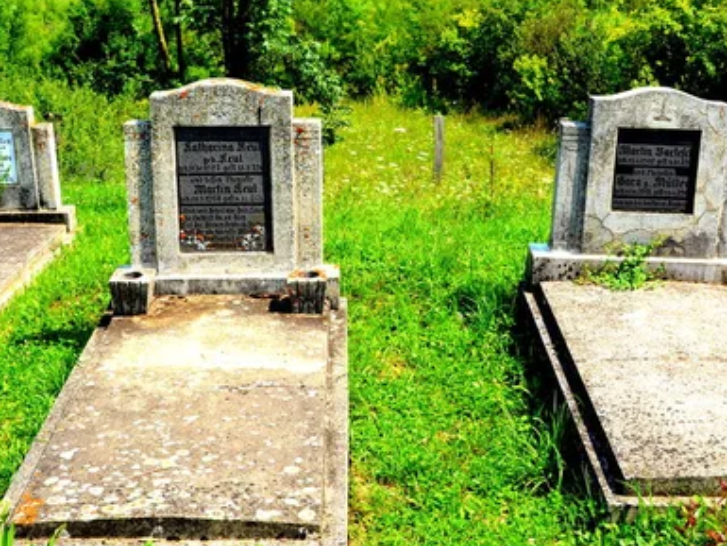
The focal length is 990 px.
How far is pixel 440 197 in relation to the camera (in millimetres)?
11895

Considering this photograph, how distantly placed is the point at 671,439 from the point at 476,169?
10818 mm

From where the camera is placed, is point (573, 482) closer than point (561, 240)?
Yes

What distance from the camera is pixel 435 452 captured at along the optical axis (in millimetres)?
5353

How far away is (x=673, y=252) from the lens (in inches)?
275

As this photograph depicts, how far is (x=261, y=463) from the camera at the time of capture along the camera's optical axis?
4554mm

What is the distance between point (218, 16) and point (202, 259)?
26.2 feet

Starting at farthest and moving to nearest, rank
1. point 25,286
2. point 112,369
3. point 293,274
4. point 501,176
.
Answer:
point 501,176
point 25,286
point 293,274
point 112,369

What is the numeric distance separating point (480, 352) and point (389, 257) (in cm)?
187

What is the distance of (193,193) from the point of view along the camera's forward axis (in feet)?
21.5

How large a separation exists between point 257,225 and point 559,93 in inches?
516

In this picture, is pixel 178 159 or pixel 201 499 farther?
pixel 178 159

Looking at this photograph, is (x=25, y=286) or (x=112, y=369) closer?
(x=112, y=369)

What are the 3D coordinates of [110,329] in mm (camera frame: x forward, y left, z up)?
(6105, 1530, -345)

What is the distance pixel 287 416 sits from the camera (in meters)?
4.96

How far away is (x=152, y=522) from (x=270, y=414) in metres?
0.96

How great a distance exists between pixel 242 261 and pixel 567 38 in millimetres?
13838

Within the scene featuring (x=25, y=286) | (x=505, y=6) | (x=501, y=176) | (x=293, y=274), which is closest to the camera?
(x=293, y=274)

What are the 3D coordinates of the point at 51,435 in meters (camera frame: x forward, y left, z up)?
(4.85, 1.50, -0.78)

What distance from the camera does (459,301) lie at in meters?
7.42

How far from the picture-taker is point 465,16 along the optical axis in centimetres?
2121

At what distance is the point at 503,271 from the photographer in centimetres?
790

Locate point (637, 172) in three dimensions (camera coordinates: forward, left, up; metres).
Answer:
(6.92, -1.93, 0.71)
